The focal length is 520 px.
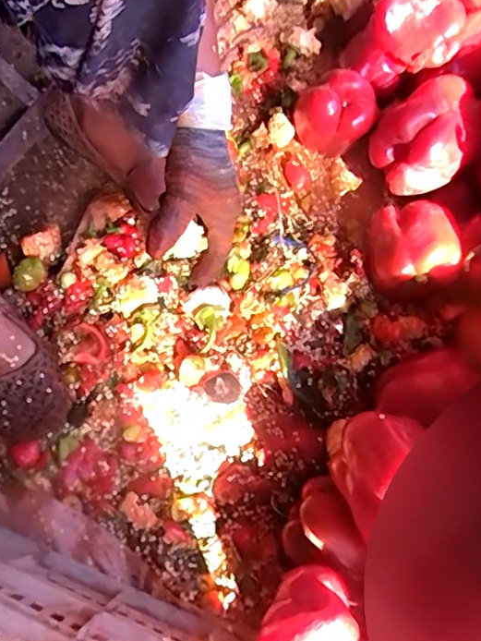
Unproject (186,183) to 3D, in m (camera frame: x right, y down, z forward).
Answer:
(-0.041, -0.103, 0.385)

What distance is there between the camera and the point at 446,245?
20.02 inches

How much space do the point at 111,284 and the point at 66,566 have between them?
26.9 centimetres

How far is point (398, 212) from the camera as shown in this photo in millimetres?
546

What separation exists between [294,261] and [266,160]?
0.146m

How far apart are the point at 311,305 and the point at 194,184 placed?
21.1 centimetres

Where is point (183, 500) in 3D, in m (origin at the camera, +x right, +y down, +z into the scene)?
(-0.054, 0.167, 0.489)

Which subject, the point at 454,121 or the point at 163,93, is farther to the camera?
the point at 454,121

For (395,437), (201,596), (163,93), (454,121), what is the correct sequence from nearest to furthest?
(163,93)
(395,437)
(201,596)
(454,121)

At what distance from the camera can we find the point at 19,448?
49.2 centimetres

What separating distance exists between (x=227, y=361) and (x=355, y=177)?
0.275 meters

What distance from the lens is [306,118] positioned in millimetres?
573

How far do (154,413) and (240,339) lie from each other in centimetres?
11.4

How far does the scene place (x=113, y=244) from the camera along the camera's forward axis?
54.8cm

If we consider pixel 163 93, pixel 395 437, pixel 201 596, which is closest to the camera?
pixel 163 93

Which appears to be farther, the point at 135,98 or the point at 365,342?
the point at 365,342

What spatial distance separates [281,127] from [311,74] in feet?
0.429

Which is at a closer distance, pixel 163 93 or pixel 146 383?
pixel 163 93

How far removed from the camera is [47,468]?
0.500 meters

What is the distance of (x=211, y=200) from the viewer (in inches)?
15.99

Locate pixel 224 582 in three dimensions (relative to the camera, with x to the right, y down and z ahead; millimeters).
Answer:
(-14, 231, 468)

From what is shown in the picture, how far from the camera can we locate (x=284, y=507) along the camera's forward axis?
48.4cm

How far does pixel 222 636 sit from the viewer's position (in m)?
0.449
